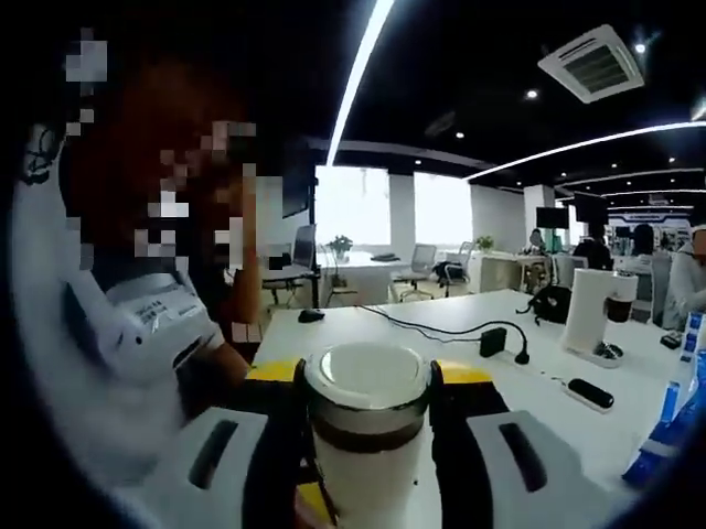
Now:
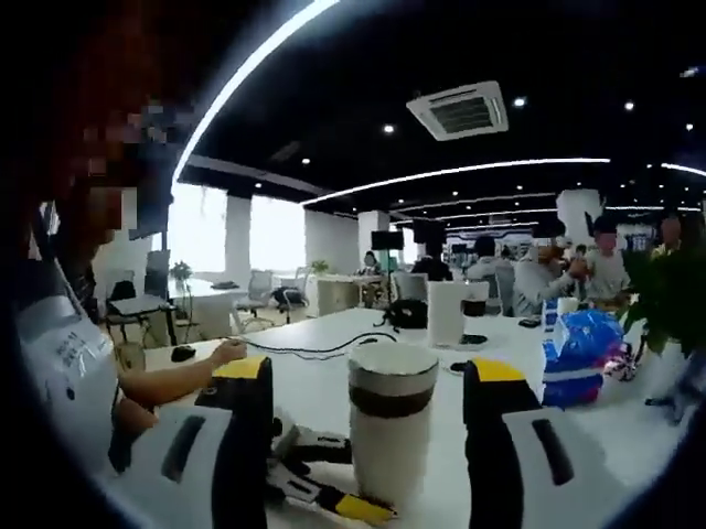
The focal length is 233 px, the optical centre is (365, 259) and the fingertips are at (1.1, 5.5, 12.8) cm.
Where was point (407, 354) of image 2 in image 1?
[388, 371]
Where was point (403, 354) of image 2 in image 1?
[382, 370]
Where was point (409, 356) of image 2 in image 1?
[393, 375]
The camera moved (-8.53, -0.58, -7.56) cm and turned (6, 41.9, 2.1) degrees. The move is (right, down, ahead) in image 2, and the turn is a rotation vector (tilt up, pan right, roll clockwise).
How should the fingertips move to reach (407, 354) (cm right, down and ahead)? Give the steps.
Match in image 1: (388, 371)
Lens distortion: small
With the camera's turn undone = (388, 371) rotated by (-6, -41.9, -2.1) degrees = (195, 437)
Disparity in x = 195 - 407 = -212 px
Pixels from centre = 195 - 365 = -170 px
Depth = (focal length * move right - pixels from centre * move ahead) / disparity = (233 * (-8.53) - (-170) * (-7.56)) / (-212) = (-1987.49 - 1285.2) / (-212) = -3272.69 / (-212) = 15.4 cm
Right of the camera ~ 3.0 cm
Down from the camera ~ 6.8 cm
From the fingertips = (right, down, depth) - fingertips = (3.0, 6.8, 15.4) - (1.1, 5.5, 12.8) = (1.9, 1.3, 2.6) cm
Is that point where the fingertips would close? no
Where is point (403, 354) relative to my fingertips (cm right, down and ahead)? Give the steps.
Match in image 1: (382, 370)
Lens distortion: small
With the camera's turn undone = (382, 370) rotated by (-6, -41.9, -2.1) degrees = (185, 440)
Disparity in x = 185 - 403 = -218 px
Pixels from centre = 185 - 365 = -180 px
Depth = (focal length * move right - pixels from centre * move ahead) / disparity = (233 * (-8.53) - (-180) * (-7.56)) / (-218) = (-1987.49 - 1360.8) / (-218) = -3348.29 / (-218) = 15.4 cm
Right of the camera ~ 2.7 cm
Down from the camera ~ 6.7 cm
From the fingertips = (right, down, depth) - fingertips = (2.7, 6.7, 15.4) - (1.1, 5.5, 12.8) = (1.6, 1.2, 2.6) cm
Is that point where the fingertips would close? no
